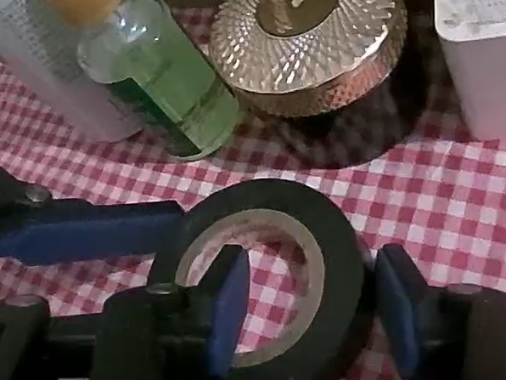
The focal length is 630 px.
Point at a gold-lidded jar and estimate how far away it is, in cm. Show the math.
Position in the image: (312, 42)
Endpoints: (251, 105), (402, 1)
Size in the image = √((402 - 251)² + (105 - 1)²) = 183 px
True size ≈ 5.0 cm
Depth = focal length · true size / size in the image = 630 · 5.0 / 183 = 17.2 cm
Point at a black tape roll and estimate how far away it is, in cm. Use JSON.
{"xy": [326, 334], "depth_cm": 13.7}
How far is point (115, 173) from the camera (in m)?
0.229
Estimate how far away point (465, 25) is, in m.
0.151
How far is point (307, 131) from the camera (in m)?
0.182
